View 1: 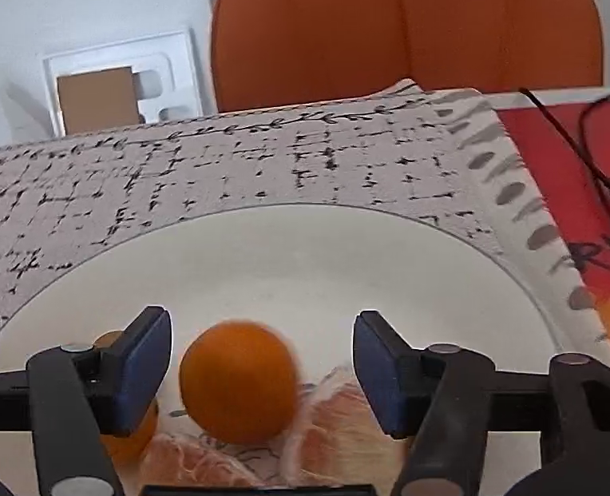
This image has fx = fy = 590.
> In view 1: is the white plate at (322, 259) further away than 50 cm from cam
no
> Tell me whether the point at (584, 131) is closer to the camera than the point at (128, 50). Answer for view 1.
yes
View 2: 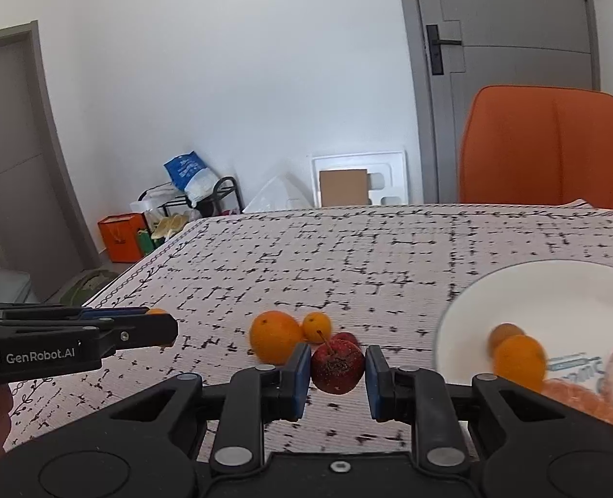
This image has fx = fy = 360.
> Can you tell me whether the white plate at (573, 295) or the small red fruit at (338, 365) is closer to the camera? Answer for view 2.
The small red fruit.
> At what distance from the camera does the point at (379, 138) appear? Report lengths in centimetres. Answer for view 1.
I'd say 38.6 cm.
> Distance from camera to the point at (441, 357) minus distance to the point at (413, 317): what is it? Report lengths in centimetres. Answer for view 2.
Approximately -9.2 cm.
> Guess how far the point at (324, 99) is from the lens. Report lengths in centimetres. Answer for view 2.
About 163.7 cm from the camera.
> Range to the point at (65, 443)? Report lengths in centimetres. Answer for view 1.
Approximately 6.7 cm.
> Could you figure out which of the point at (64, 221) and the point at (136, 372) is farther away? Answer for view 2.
The point at (64, 221) is the farther one.
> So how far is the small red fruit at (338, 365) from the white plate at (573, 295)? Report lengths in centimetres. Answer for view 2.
It comes to 22.4 cm.
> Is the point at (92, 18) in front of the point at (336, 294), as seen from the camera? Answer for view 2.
no
